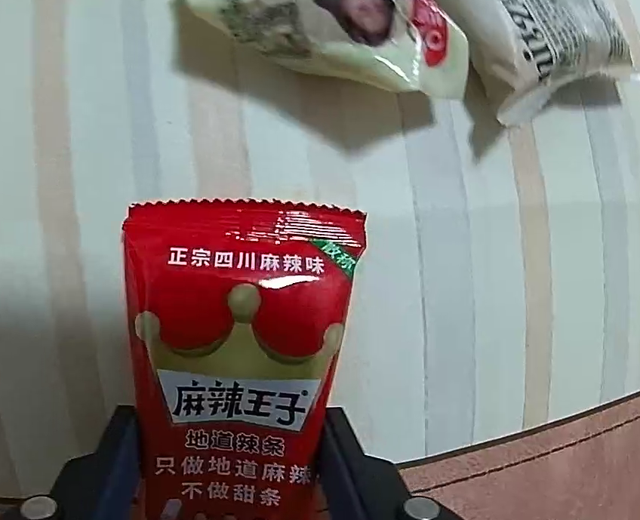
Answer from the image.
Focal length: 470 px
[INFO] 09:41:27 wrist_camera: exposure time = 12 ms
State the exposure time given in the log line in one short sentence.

The exposure time is 12 ms.

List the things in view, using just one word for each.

Packets, gripper, fabric

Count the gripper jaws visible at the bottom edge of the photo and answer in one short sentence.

There are two gripper jaws.

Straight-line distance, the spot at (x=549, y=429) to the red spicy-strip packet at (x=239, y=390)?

about 108mm

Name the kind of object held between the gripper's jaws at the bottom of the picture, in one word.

Packet

